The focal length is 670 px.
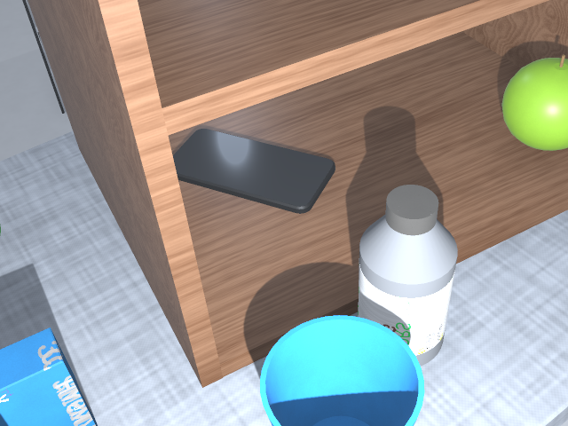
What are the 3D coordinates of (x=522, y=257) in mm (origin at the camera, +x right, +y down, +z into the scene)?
(186, 35, 521)

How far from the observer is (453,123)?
62.6 cm

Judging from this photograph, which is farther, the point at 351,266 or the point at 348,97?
the point at 348,97

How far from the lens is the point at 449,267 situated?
40.1 centimetres

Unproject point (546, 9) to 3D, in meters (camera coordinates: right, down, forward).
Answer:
(0.246, -0.191, 0.628)

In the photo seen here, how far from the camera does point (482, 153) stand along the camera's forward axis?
59.3cm

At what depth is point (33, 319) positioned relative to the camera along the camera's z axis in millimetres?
508

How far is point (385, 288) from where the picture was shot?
15.96 inches

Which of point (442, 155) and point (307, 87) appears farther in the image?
point (307, 87)

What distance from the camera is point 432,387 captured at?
444 millimetres

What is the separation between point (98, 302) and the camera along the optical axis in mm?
516

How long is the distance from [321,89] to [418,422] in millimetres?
368

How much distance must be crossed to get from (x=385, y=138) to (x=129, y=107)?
0.358 m

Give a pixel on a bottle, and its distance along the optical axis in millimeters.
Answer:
(408, 271), 394 millimeters

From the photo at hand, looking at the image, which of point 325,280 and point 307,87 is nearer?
point 325,280

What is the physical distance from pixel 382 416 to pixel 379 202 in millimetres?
200

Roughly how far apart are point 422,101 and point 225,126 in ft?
0.637

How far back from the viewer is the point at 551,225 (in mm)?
544

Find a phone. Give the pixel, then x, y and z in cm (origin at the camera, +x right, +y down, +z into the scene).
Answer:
[253, 169], at (-2.7, -3.7, 58.3)
